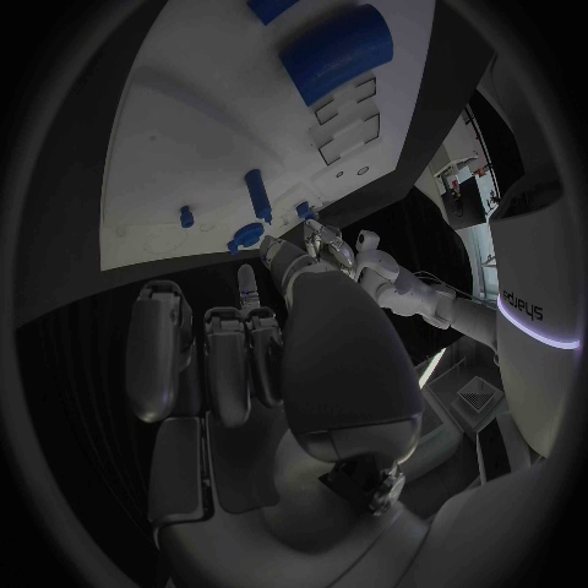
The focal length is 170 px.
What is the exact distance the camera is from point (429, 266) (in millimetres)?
1038

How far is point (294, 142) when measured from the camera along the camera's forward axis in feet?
0.464

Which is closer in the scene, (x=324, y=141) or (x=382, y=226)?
(x=324, y=141)

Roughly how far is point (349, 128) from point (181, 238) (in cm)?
23.4

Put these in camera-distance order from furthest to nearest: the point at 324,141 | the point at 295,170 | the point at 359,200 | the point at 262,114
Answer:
the point at 359,200, the point at 295,170, the point at 324,141, the point at 262,114

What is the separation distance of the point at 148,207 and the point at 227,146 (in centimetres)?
8.0

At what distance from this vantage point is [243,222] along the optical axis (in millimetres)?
254

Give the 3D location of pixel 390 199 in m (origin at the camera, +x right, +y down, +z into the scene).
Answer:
(0.386, -0.290, 0.527)

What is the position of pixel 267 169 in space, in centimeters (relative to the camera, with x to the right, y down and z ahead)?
(-2.2, -9.9, 14.7)

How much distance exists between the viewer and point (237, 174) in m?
0.134

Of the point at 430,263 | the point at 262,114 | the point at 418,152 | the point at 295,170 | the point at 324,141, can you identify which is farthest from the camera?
the point at 430,263

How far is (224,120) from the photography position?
8.4cm

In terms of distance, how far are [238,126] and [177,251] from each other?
0.656 feet

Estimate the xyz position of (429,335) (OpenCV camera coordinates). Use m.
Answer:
(1.198, 0.290, 1.099)

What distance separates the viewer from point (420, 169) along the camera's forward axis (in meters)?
0.321

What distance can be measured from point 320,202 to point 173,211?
268 mm

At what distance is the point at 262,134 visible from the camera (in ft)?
0.382

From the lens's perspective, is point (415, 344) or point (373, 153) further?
point (415, 344)

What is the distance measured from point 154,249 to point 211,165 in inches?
5.88

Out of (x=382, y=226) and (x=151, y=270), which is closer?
(x=151, y=270)

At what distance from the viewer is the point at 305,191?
24.8cm

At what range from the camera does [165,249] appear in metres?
0.201

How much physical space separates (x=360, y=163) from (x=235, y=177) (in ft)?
0.617
